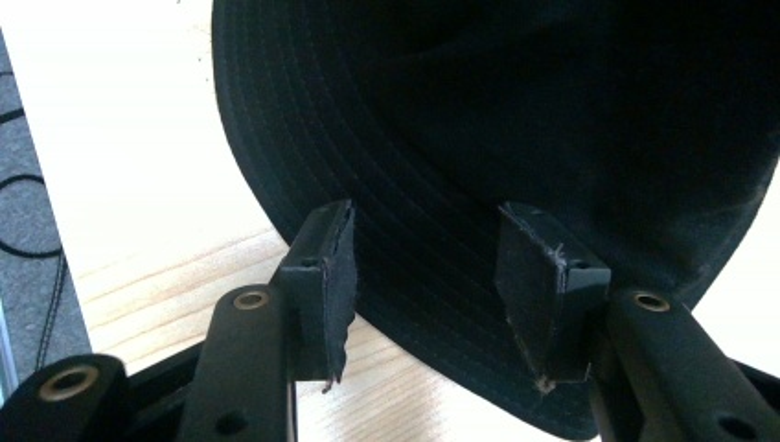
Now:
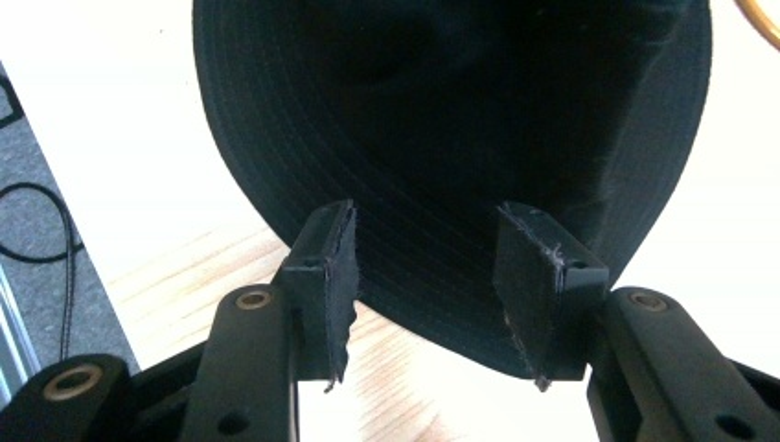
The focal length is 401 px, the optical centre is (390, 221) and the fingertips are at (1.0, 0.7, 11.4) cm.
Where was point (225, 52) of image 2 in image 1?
[246, 26]
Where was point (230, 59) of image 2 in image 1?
[251, 34]
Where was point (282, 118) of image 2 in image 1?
[303, 101]
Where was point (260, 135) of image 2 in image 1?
[275, 119]
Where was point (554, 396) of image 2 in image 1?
out of view
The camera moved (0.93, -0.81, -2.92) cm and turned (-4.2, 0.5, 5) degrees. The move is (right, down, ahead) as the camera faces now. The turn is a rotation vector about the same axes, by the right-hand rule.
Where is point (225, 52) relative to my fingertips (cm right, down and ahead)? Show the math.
In image 1: (246, 26)
Lens distortion: small
Corrected for the turn = (246, 26) rotated by (4.2, -0.5, -5) degrees = (218, 2)
Parallax in y = 2 - 52 = -50 px
Pixels from centre = 2 - 221 = -219 px
Depth = (focal length * move down - pixels from centre * move ahead) / parallax = (401 * (-0.81) - (-219) * (-2.92)) / (-50) = (-324.81 - 639.48) / (-50) = -964.29 / (-50) = 19.3 cm
Right of the camera = (x - centre x) * depth / focal length = (225 - 390) * 19.3 / 401 = -7.9 cm
Down from the camera = (y - centre y) * depth / focal length = (52 - 221) * 19.3 / 401 = -8.1 cm
Offset = (right, down, depth) - fingertips = (-7.9, -8.1, 19.3) - (1.0, 0.7, 11.4) = (-8.9, -8.8, 7.9) cm
Would the fingertips close on that exact spot? no
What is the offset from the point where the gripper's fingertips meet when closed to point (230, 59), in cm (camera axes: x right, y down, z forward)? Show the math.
In image 1: (251, 34)
Lens distortion: small
Corrected for the turn = (251, 34) rotated by (4.2, -0.5, -5) degrees = (224, 10)
Parallax in y = 10 - 59 = -49 px
Pixels from centre = 10 - 221 = -211 px
Depth = (focal length * move down - pixels from centre * move ahead) / parallax = (401 * (-0.81) - (-211) * (-2.92)) / (-49) = (-324.81 - 616.12) / (-49) = -940.93 / (-49) = 19.2 cm
Right of the camera = (x - centre x) * depth / focal length = (230 - 390) * 19.2 / 401 = -7.7 cm
Down from the camera = (y - centre y) * depth / focal length = (59 - 221) * 19.2 / 401 = -7.8 cm
Offset = (right, down, depth) - fingertips = (-7.7, -7.8, 19.2) - (1.0, 0.7, 11.4) = (-8.7, -8.5, 7.8) cm
Would the fingertips close on that exact spot? no
